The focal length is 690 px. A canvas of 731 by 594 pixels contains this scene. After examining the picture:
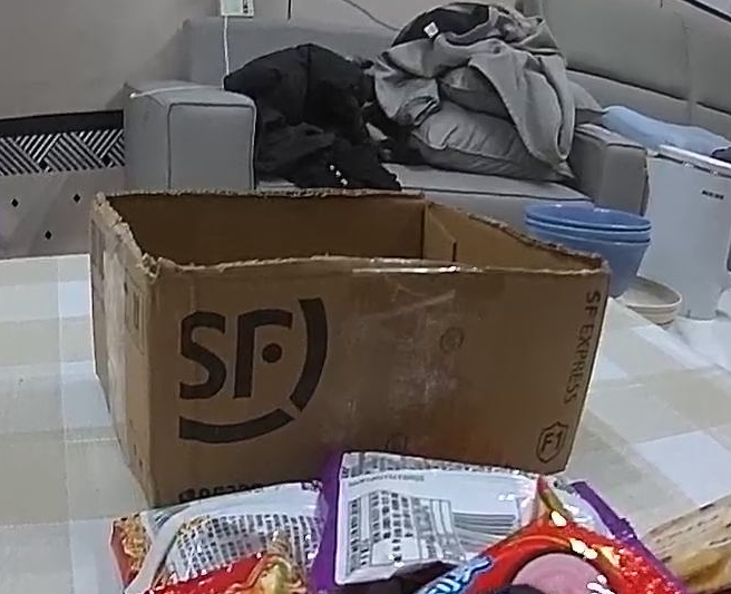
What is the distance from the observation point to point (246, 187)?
62.70 inches

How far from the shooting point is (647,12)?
347.3cm

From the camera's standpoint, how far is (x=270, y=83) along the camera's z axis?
1705mm

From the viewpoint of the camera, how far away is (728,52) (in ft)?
12.704

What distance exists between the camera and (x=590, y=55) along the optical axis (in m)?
3.334

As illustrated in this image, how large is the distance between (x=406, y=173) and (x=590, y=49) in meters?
1.935

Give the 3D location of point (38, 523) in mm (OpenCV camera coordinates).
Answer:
(-143, 100, 266)

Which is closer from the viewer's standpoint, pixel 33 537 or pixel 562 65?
pixel 33 537

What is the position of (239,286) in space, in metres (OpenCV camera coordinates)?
(-0.044, -0.004, 0.238)

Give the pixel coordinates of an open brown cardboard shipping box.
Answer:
[356, 357]

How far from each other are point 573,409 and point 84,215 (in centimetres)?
239.9

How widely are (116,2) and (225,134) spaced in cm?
124.5

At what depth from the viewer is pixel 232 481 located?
26.0cm

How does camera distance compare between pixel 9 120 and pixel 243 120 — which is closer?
pixel 243 120

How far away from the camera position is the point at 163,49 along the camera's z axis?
96.83 inches

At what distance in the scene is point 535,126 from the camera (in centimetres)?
243.9

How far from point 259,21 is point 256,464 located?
2.428 metres

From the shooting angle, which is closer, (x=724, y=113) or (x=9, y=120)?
(x=9, y=120)
